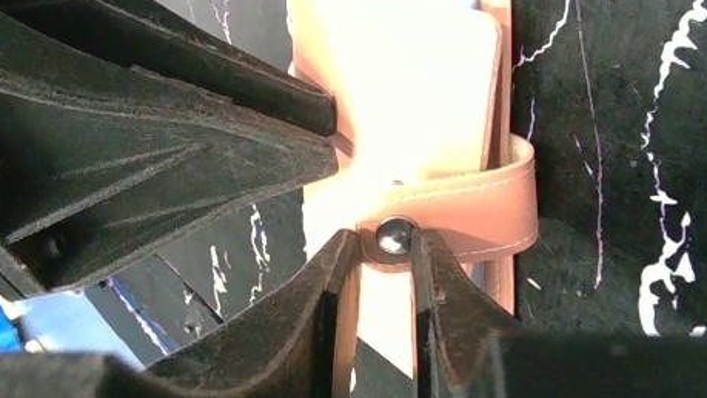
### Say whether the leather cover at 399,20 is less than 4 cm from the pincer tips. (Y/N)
N

